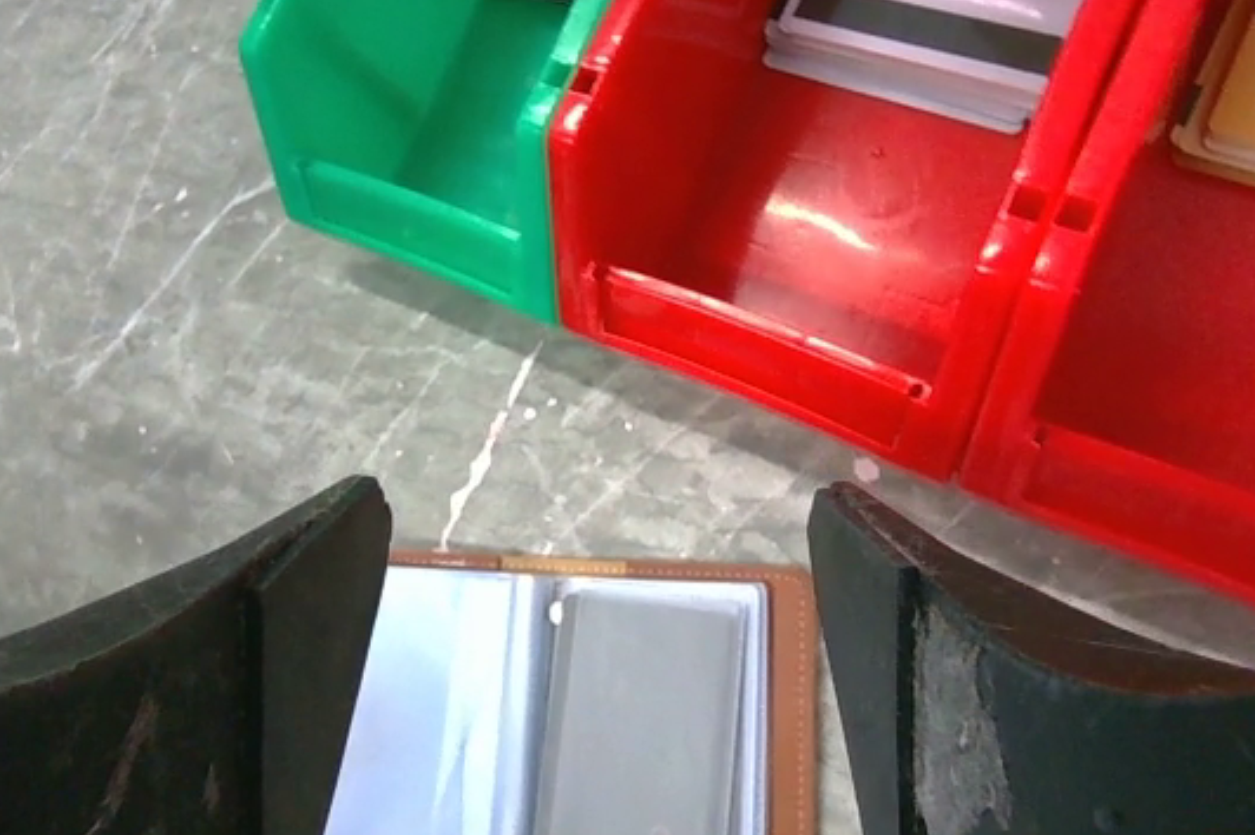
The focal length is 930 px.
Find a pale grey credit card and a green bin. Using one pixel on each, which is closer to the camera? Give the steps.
Pale grey credit card: at (645, 689), depth ≈ 26.6 cm
Green bin: at (409, 81), depth ≈ 34.2 cm
Depths: 26.6 < 34.2
Answer: pale grey credit card
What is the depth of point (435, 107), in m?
0.355
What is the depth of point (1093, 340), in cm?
25.3
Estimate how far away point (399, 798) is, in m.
0.278
